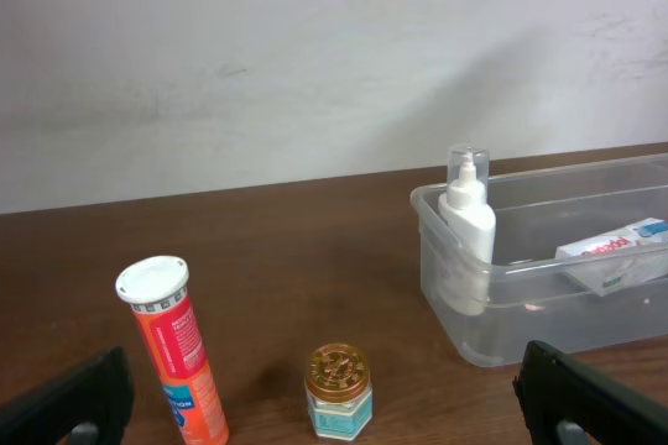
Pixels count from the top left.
The TCP must translate sideways to align with the white cap @ (152, 278), by 85 mm left.
The lateral shift required before the jaws line up with the small gold-lidded jar is 6 mm right.
The gap from the gripper tips to the toothpaste box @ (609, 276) is around 242 mm.
Along the tool axis, the white cap @ (152, 278) sits beyond the tool tip by 93 mm.
